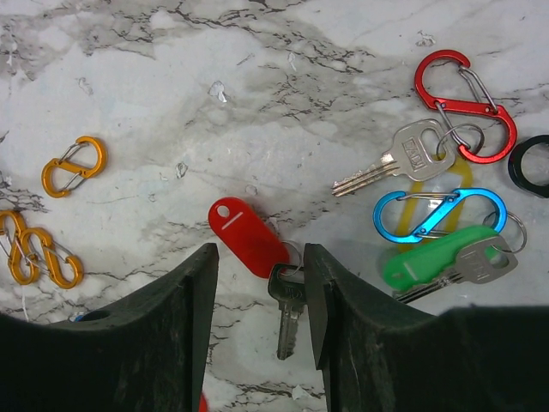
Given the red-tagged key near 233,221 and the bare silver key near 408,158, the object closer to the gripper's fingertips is the red-tagged key.
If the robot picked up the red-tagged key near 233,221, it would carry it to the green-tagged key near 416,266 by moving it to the right in the frame.
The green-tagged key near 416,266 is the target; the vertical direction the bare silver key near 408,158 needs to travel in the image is down.
